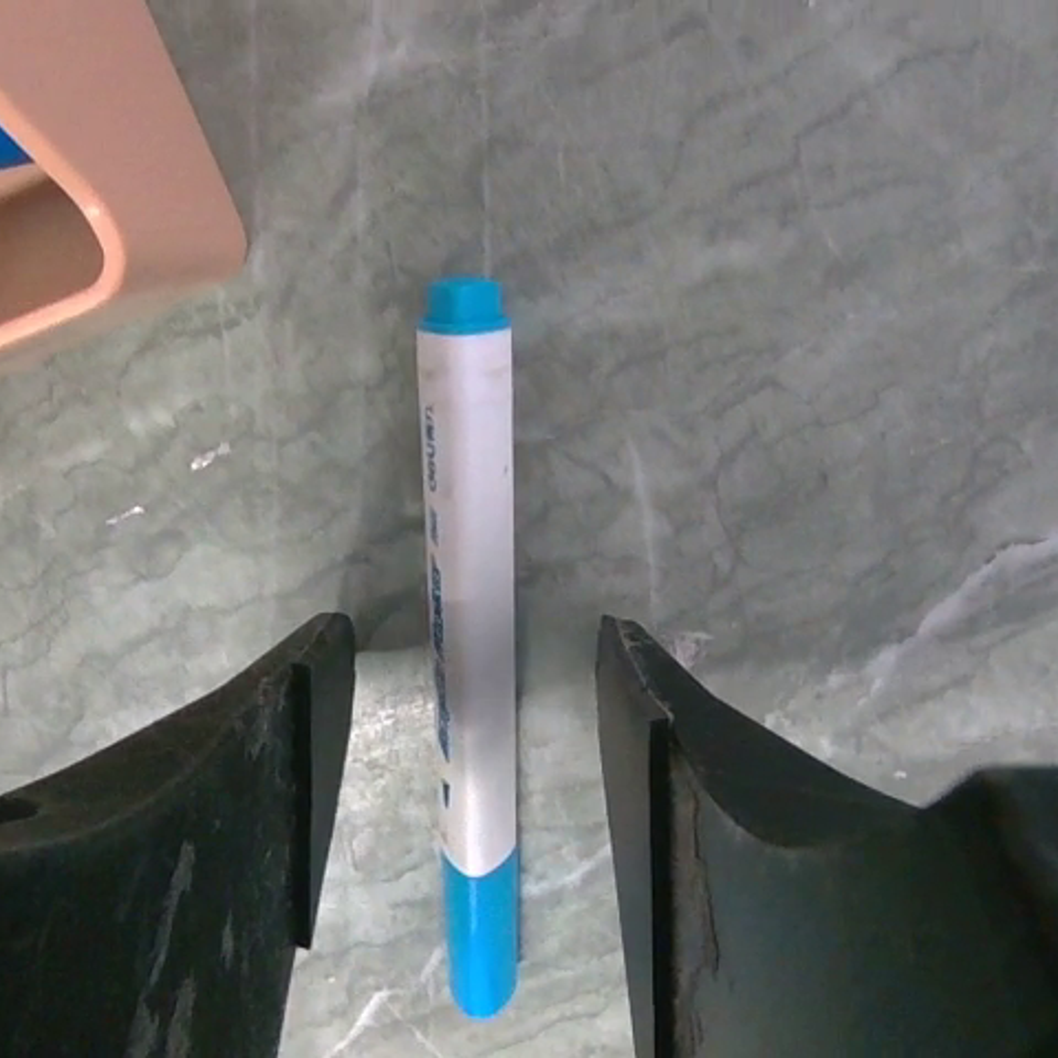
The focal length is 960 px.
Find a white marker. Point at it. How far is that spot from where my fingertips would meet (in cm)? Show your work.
Where the fingertips would meet: at (474, 645), depth ≈ 14.9 cm
White marker: at (463, 340), depth ≈ 12.8 cm
Forward = object depth − fingertip depth = 12.8 − 14.9 = -2.1 cm
Right of the fingertips ≈ -0.1 cm
Down from the fingertips ≈ -4.3 cm
Distance = √(forward² + right² + down²) = √((-2.1)² + (-0.1)² + (-4.3)²) = 4.8 cm
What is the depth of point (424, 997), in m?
0.175
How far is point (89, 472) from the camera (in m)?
0.147
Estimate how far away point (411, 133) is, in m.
0.131
